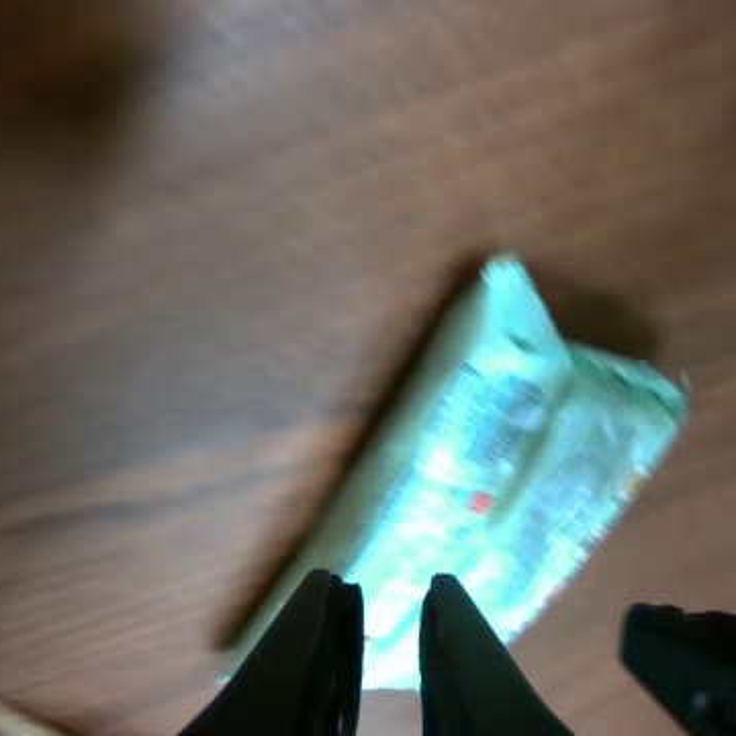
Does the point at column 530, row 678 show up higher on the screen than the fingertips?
No.
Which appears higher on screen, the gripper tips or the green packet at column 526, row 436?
The green packet at column 526, row 436.
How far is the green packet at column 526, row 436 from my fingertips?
2.6 inches.
